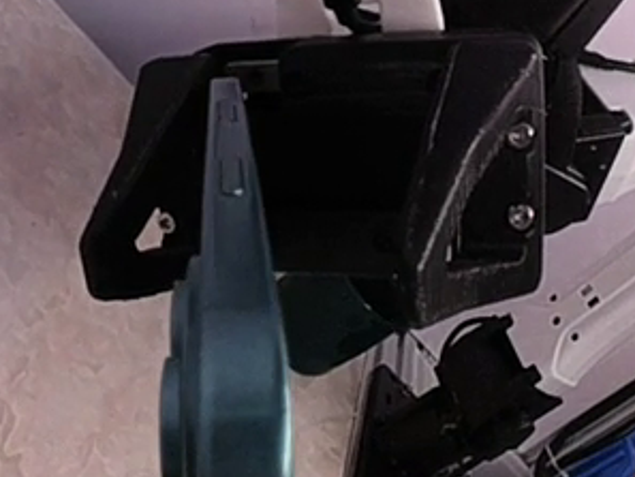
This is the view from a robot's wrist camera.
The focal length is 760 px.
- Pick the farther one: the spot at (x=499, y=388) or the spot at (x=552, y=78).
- I think the spot at (x=499, y=388).
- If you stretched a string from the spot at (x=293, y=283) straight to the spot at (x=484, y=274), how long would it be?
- I get 39.3 cm.
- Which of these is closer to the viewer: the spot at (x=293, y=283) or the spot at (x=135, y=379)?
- The spot at (x=135, y=379), I think.
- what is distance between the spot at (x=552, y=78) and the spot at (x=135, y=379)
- Just about 28.7 cm.
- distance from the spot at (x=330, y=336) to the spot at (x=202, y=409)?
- Around 49.8 cm.
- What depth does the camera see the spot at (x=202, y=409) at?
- 6.4 cm, roughly.
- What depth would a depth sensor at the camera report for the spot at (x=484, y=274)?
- 17.4 cm or so.
